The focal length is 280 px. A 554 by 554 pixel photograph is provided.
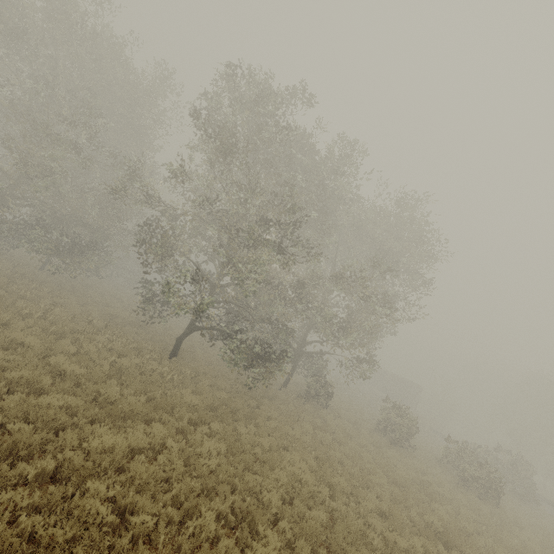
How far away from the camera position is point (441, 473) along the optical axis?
733 inches

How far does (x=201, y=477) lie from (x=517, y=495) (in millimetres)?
27599

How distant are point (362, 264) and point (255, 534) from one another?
12013mm

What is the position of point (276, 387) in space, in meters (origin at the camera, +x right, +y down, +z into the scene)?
(-0.03, 8.38, 21.03)

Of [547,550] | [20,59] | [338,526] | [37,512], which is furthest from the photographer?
[20,59]

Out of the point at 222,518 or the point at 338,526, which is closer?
the point at 222,518

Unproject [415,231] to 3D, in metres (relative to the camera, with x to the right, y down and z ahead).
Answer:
(10.14, -3.32, 20.22)

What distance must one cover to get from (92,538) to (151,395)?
6.31 meters

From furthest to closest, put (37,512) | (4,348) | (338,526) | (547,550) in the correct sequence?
(547,550)
(4,348)
(338,526)
(37,512)

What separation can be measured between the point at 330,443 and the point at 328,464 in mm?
3300

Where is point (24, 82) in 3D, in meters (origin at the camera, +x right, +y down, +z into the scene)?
(-14.77, -11.38, 16.22)

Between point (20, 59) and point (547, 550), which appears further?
point (20, 59)

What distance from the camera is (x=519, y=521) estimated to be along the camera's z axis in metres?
16.2

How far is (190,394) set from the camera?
1252cm

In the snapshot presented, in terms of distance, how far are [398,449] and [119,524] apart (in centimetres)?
1968

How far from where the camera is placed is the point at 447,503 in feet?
44.7

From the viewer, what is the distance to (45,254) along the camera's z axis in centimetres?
1884

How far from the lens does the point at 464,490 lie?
16750 mm

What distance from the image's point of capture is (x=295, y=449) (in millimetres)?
11969

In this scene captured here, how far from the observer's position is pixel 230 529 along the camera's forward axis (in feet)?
21.3

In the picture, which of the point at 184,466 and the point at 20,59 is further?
the point at 20,59

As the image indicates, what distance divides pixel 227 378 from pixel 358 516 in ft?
33.9
